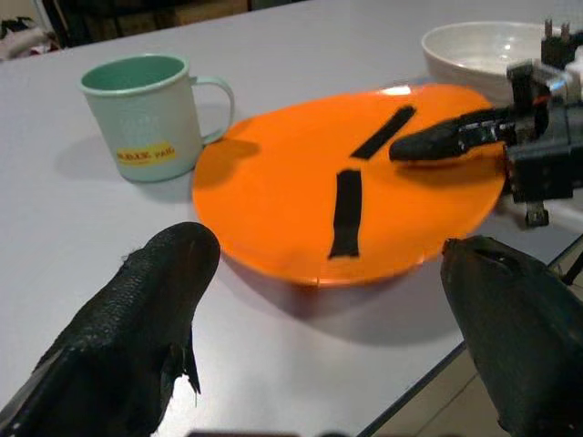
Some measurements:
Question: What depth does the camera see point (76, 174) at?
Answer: Approximately 32.0 centimeters.

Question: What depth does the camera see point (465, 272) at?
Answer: Approximately 8.9 centimeters.

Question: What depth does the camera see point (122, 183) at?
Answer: Approximately 30.7 centimeters.

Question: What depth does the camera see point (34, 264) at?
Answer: Approximately 24.7 centimeters.

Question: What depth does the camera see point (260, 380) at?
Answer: Approximately 18.3 centimeters.

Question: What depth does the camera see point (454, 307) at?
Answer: Approximately 9.6 centimeters.

